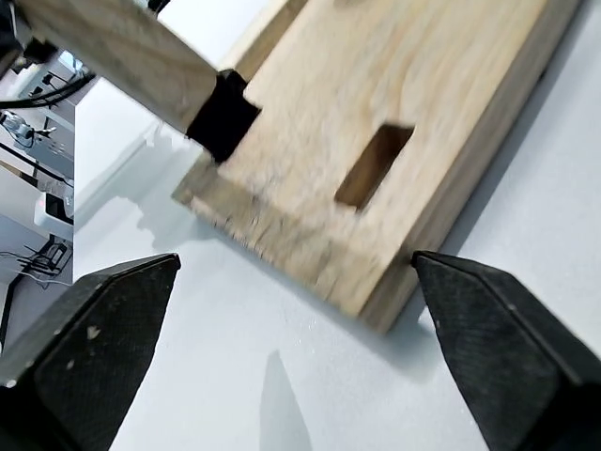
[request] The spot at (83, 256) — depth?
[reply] From the lens, the spot at (83, 256) is about 10.5in away.
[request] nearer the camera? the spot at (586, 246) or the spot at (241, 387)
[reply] For the spot at (586, 246) versus the spot at (241, 387), closer to the camera is the spot at (586, 246).
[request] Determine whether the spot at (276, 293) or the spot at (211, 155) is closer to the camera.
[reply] Of the two, the spot at (276, 293) and the spot at (211, 155), the one nearest the camera is the spot at (276, 293).
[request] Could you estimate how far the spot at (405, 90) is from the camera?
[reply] In this image, the depth of the spot at (405, 90) is roughly 4.6in.
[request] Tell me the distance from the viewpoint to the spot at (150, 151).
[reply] From where the picture was taken, the spot at (150, 151) is about 11.4in away.
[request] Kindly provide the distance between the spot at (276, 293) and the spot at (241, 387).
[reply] The segment joining the spot at (276, 293) and the spot at (241, 387) has a length of 1.7in.
